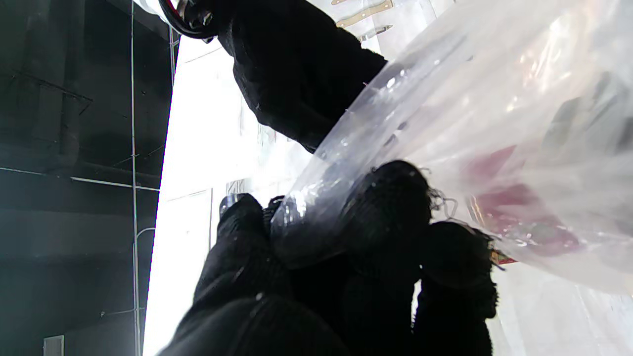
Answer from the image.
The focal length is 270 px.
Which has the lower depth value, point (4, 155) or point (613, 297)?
Point (613, 297)
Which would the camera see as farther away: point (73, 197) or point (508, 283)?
Point (73, 197)
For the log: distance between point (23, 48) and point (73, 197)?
Approx. 0.91 m
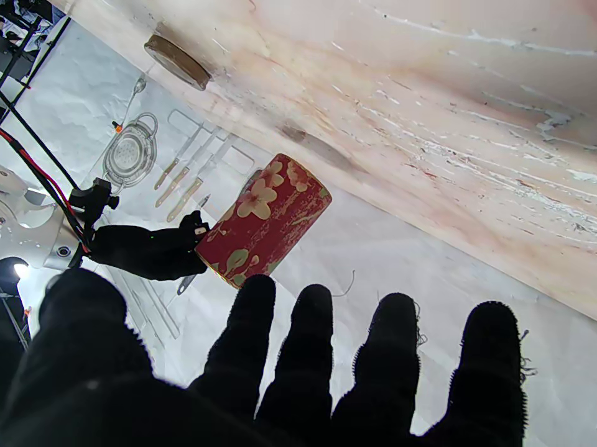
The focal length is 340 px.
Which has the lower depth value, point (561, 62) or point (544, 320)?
Point (561, 62)
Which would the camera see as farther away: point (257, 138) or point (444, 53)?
Point (257, 138)
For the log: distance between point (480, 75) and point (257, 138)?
Approx. 0.62 m
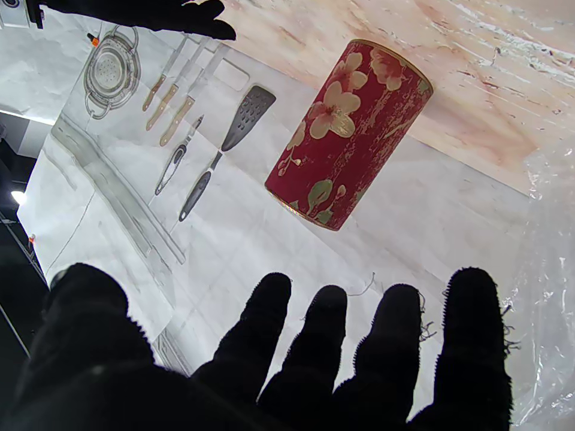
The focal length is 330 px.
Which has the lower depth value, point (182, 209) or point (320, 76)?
Point (320, 76)
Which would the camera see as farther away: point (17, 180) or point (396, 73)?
Point (17, 180)
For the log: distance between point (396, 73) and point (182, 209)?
Approx. 0.60 m
